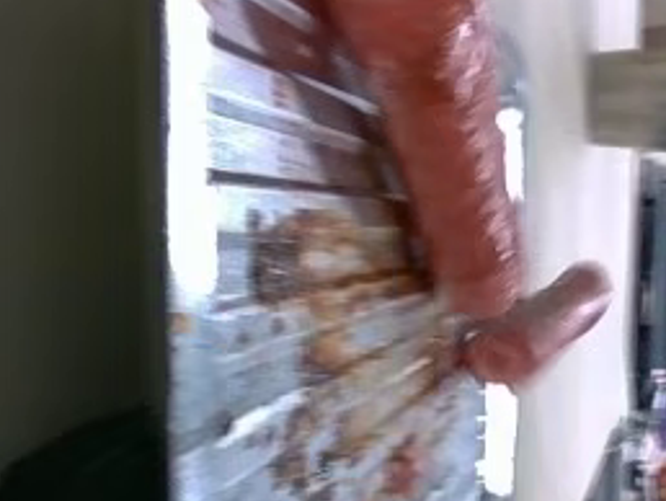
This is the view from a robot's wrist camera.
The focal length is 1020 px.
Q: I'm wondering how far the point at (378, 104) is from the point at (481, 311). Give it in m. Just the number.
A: 0.053
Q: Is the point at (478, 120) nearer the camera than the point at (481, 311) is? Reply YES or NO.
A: YES
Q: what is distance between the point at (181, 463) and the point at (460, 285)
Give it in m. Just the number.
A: 0.108
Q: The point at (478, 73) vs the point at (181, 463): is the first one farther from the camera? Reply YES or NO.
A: YES
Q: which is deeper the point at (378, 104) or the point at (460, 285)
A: point at (460, 285)
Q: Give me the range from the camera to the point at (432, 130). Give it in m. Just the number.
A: 0.148
